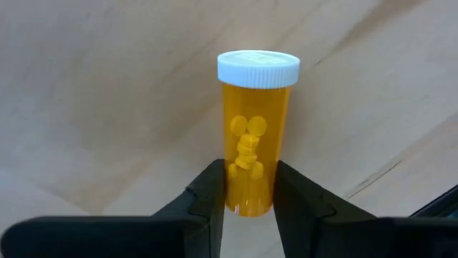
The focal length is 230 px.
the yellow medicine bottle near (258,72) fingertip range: 5 centimetres
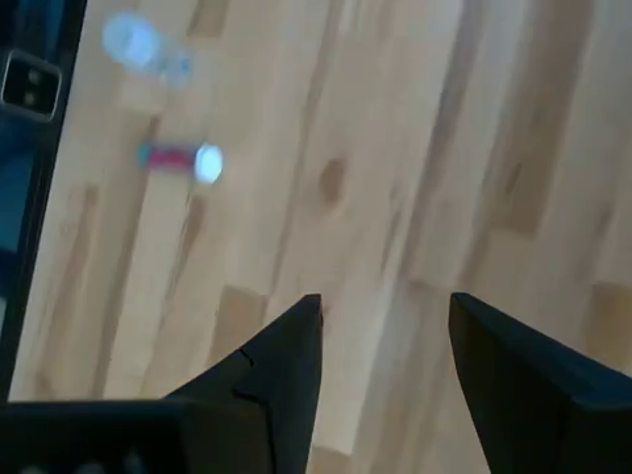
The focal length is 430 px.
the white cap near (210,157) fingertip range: 27 centimetres
